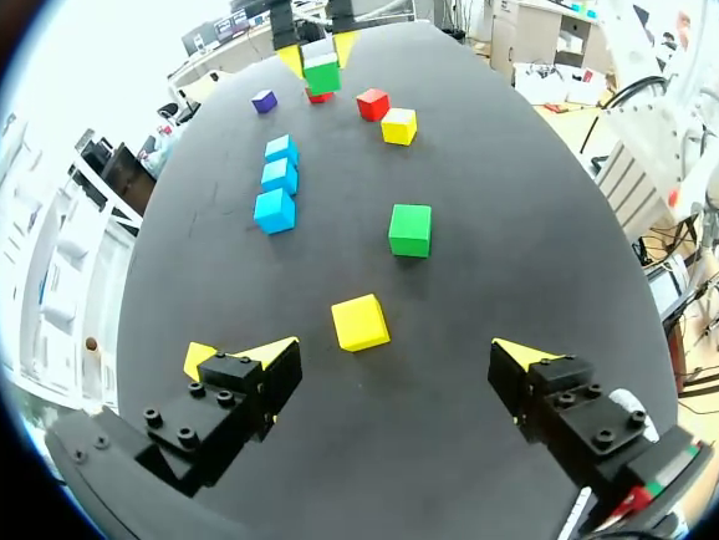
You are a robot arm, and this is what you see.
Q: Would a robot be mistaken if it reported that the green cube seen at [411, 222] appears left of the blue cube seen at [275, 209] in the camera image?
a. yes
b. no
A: a
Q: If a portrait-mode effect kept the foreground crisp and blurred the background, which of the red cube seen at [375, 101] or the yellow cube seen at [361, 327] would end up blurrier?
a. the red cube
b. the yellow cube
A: a
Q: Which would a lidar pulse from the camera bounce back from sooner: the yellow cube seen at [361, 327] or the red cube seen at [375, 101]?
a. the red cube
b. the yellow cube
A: b
